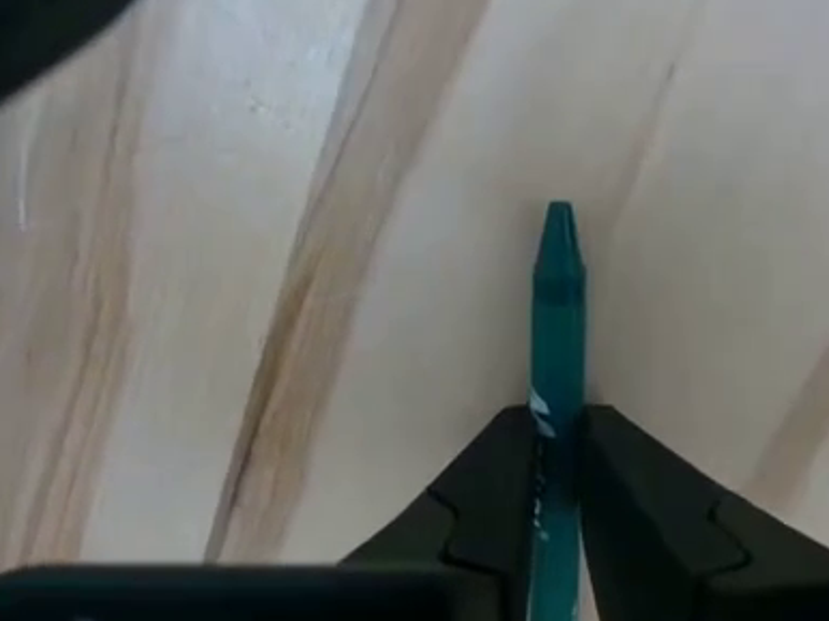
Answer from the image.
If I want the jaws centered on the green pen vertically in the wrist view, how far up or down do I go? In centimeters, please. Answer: up 3.0
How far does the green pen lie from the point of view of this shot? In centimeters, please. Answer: 8.9
